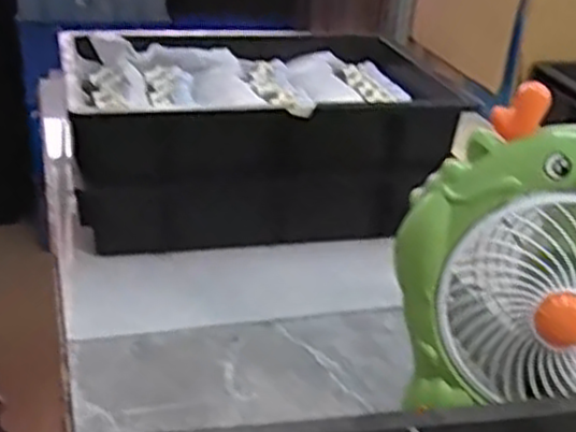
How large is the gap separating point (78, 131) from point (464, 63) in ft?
3.03

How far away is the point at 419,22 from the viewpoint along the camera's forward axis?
5.046 ft

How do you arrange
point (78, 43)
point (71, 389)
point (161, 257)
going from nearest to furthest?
point (71, 389) < point (161, 257) < point (78, 43)

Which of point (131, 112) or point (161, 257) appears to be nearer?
point (131, 112)

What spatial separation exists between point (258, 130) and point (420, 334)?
0.33 meters

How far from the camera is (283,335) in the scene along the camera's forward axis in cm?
77.5

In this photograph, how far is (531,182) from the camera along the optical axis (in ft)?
1.83

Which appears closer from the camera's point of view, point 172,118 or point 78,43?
point 172,118

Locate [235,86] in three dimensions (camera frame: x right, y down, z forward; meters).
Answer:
(-0.064, -0.160, 1.010)

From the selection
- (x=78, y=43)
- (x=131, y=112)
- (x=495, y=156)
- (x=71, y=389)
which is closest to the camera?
(x=495, y=156)

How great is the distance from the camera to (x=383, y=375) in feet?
2.37

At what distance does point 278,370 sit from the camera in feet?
2.44

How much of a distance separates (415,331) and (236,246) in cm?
38.3

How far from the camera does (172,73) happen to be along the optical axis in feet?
3.54

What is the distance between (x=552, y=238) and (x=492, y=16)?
1009 mm

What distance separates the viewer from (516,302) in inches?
23.41

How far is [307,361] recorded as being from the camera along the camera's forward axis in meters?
0.74

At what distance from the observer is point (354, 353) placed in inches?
29.84

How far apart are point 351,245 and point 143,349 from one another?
294mm

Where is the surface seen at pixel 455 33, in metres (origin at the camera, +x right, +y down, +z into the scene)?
(0.313, -0.341, 1.539)

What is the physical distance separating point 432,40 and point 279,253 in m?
0.78

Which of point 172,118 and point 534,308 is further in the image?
point 172,118

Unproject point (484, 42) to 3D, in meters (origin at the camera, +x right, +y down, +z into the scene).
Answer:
(0.362, -0.320, 1.514)
